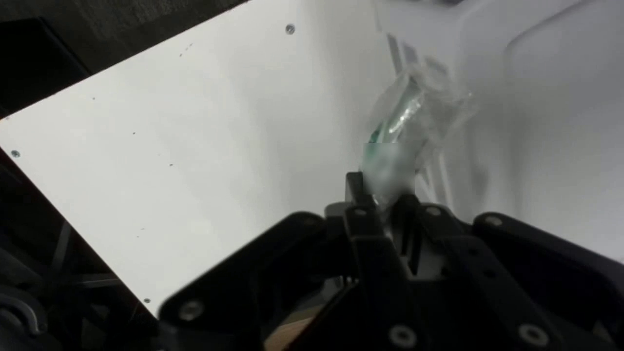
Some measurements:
How far into the scene is the spot at [203, 131], counting from the camera? Reply in plain English. I'd estimate 35.3 cm.
How far away from the viewer does the spot at [361, 193] sit? Reply in plain English. Estimated at 14.5 cm.
how far apart the spot at [137, 125] and the spot at [196, 120]
Reply in plain English. I'd say 5.9 cm.
The spot at [196, 120] or the spot at [568, 220]: which one is nearer the camera? Reply in plain English. It looks like the spot at [568, 220] is nearer.
i need the depth for the spot at [281, 46]
Reply in plain English. I'd estimate 31.7 cm.
please estimate depth for the spot at [137, 125]
Reply in plain English. 35.0 cm from the camera.
distance the spot at [361, 193] and the spot at [189, 127]
Reply in plain English. Around 25.6 cm, point to point.
How far into the scene is the spot at [189, 127], counting from the camera? Reply in plain English. 35.1 cm from the camera.
